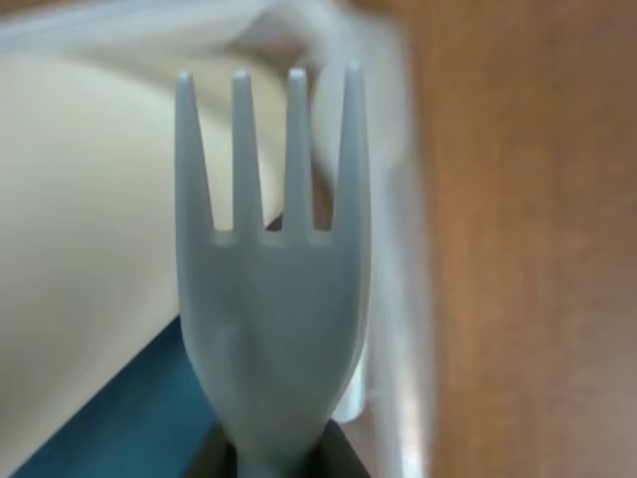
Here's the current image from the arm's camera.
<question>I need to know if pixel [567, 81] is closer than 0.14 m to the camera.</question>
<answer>Nope.</answer>
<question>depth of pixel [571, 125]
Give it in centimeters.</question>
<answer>18 cm from the camera.</answer>
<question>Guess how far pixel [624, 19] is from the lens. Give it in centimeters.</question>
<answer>The depth is 17 cm.</answer>
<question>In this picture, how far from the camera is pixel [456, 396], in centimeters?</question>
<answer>Roughly 23 cm from the viewpoint.</answer>
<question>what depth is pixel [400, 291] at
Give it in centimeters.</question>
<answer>Around 22 cm.</answer>
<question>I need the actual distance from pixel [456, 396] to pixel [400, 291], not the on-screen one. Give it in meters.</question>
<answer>approx 0.05 m</answer>
